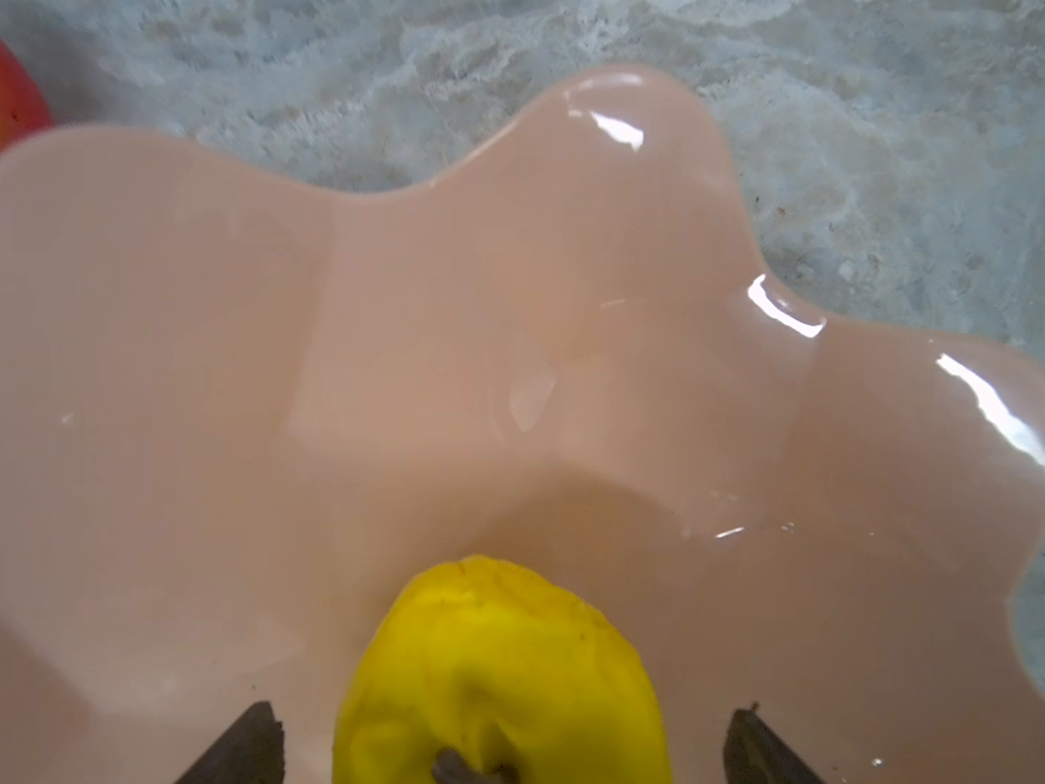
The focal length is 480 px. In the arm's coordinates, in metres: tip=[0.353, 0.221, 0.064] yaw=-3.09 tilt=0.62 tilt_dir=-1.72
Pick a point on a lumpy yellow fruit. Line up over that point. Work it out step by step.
Lumpy yellow fruit: pixel (502, 708)
Spot straight below the gripper: (520, 722)
Offset right in the picture ≈ -0.006 m
Offset up in the picture ≈ 0.007 m
Picture right, in the arm's axes = (cos(yaw), sin(yaw)) = (cos(-3.09), sin(-3.09)) = (-0.999, -0.052)
Picture up, in the arm's axes = (-sin(yaw), cos(yaw)) = (0.052, -0.999)
Move = offset right · picture right + offset up · picture up = -0.006 · (-0.999, -0.052) + 0.007 · (0.052, -0.999) = (0.006, -0.007) m
Goal = tip + move = (0.353, 0.221) + (0.006, -0.007) = (0.359, 0.214) m
Length of the move = √(0.006² + (-0.007)²) = 0.009 m
Lined up before the move (within 0.02 m)? 0.009 < 0.02, so yes
